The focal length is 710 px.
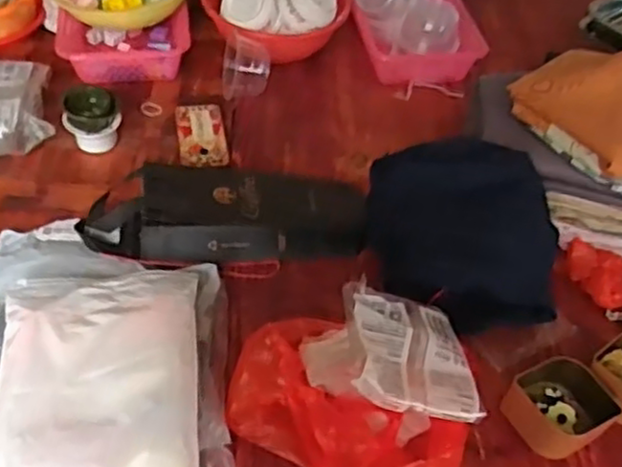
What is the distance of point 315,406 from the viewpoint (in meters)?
0.798

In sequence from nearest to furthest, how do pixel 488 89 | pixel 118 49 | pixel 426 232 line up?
pixel 426 232 → pixel 488 89 → pixel 118 49

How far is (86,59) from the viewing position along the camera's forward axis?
3.988 feet

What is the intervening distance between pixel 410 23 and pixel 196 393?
818mm

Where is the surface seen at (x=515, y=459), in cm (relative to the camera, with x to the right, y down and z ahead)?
(24.0, 26.5, 81.3)

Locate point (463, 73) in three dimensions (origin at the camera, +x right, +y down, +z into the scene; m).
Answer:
(0.274, -0.287, 1.288)

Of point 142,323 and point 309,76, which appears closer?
point 142,323

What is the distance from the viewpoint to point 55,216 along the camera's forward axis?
1014 millimetres

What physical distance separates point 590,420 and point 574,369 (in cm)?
7.0

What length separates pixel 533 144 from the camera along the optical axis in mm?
1009

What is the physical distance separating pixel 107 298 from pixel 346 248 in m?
0.323

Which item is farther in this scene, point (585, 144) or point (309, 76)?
point (309, 76)

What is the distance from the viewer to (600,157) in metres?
0.953

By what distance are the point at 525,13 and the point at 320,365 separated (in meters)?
1.032

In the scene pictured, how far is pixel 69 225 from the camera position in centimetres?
99.2

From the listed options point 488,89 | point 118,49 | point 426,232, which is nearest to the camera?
point 426,232

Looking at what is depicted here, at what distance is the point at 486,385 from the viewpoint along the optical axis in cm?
85.7

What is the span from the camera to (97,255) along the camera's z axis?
0.962 metres

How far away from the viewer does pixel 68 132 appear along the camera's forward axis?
111.3 cm

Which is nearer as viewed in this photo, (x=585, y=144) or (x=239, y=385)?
(x=239, y=385)

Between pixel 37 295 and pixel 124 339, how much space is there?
0.141 m

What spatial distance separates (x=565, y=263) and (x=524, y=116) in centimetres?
21.9

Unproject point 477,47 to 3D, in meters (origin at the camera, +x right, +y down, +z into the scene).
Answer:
(0.293, -0.325, 1.260)
